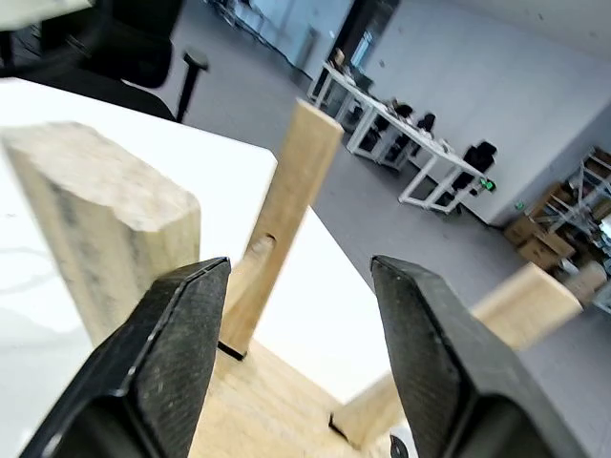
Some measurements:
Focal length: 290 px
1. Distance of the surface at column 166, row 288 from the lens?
6.9 cm
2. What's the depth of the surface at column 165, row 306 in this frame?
6.3 cm
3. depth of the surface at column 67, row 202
7.8 cm
